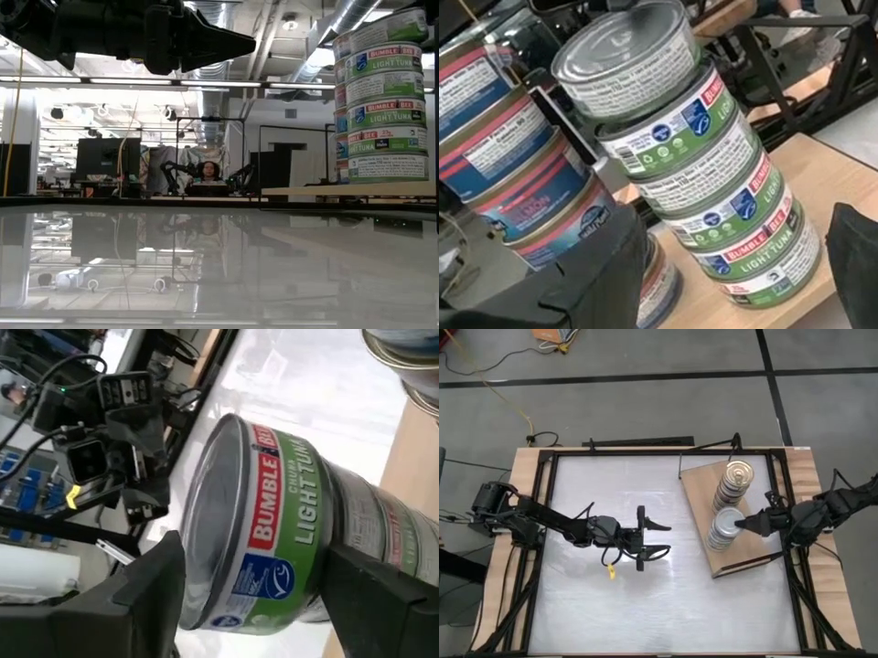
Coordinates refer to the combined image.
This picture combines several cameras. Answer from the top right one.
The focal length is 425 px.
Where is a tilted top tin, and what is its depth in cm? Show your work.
Position in the image: (631, 51)
Edges: (571, 96), (689, 26)
Apparent size = √((689 − 571)² + (96 − 26)²) = 137 px
Real size ≈ 7.4 cm
Distance = focal length × real size / apparent size = 425 × 7.4 / 137 = 23.0 cm
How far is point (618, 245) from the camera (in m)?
0.081
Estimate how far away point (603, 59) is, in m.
0.227
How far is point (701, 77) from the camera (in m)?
0.233
